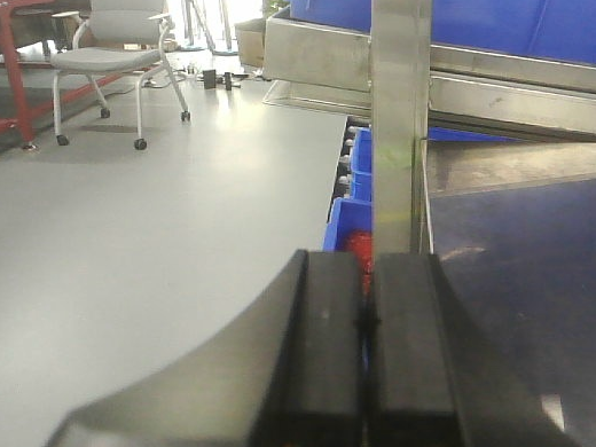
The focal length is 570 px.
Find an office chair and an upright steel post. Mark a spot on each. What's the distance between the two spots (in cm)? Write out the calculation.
Office chair: pixel (122, 22), depth ≈ 280.9 cm
Upright steel post: pixel (400, 79), depth ≈ 60.4 cm
Offset in the image plane ≈ 130.8 cm
Depth offset = 280.9 - 60.4 = 220.5 cm
Distance = √(offset in the image plane² + depth offset²) = √(130.8² + 220.5²) = 256.4 cm
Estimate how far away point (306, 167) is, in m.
2.51
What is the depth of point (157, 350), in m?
1.38
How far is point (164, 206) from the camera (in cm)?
208.8
